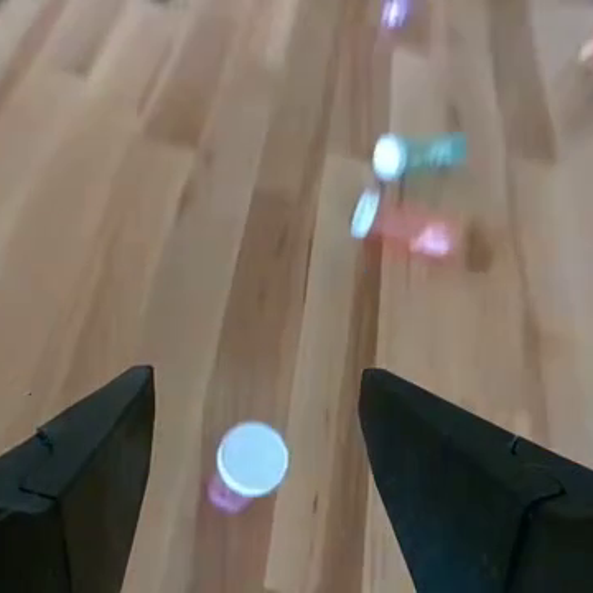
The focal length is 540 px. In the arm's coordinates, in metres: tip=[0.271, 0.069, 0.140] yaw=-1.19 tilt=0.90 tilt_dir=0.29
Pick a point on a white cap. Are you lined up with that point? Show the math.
White cap: at (254, 452)
Where the gripper would land, going straight down: (203, 522)
Error right in the image ≈ 0.014 m
Error up in the image ≈ 0.016 m
Image right, in the arm's axes = (cos(yaw), sin(yaw)) = (cos(-1.19), sin(-1.19)) = (0.372, -0.928)
Image up, in the arm's axes = (-sin(yaw), cos(yaw)) = (0.928, 0.372)
Move = error right × image right + error up × image up = 0.014 × (0.372, -0.928) + 0.016 × (0.928, 0.372) = (0.020, -0.007) m
Target = tip + move = (0.271, 0.069) + (0.020, -0.007) = (0.291, 0.062) m
Distance to move = √(0.020² + (-0.007)²) = 0.021 m
Lined up (within 0.02 m)? 0.021 ≥ 0.02, so no
